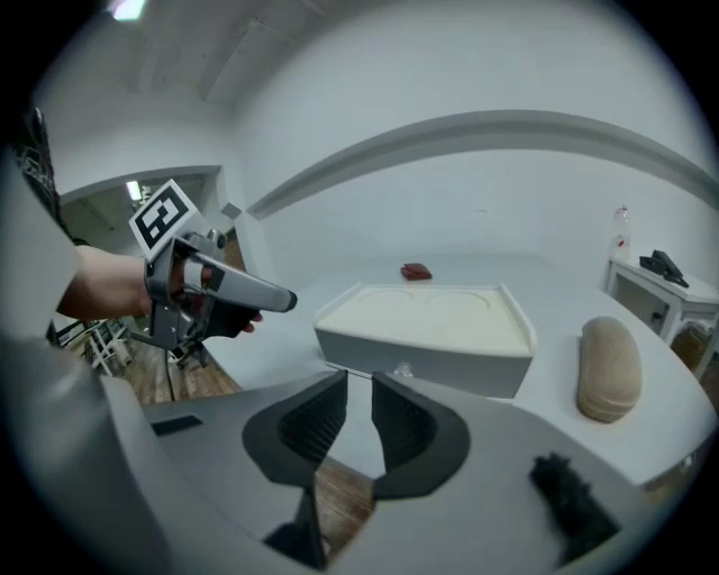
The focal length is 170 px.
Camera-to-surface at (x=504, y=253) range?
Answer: 77.2 cm
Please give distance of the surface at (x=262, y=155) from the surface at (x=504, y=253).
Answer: 214.2 cm
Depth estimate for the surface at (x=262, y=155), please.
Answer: 128.3 cm
